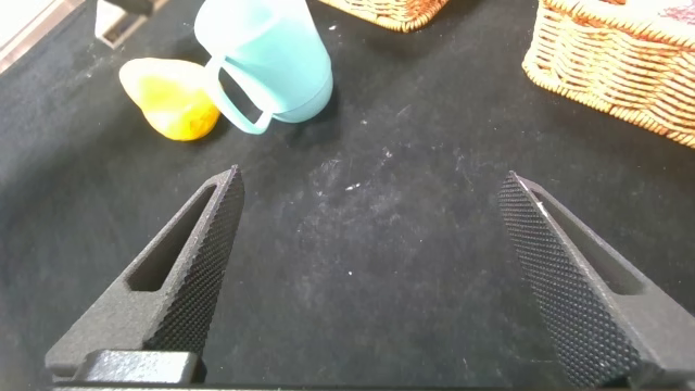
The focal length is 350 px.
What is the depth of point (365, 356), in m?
0.211
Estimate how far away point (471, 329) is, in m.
0.199
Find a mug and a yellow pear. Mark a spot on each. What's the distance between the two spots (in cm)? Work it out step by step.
Mug: at (256, 34), depth ≈ 22.3 cm
Yellow pear: at (163, 83), depth ≈ 29.3 cm
Difference in the image plane ≈ 9.6 cm
Depth difference = 29.3 - 22.3 = 7.0 cm
Total distance = √(difference in the image plane² + depth difference²) = √(9.6² + 7.0²) = 11.9 cm
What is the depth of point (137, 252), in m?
0.304
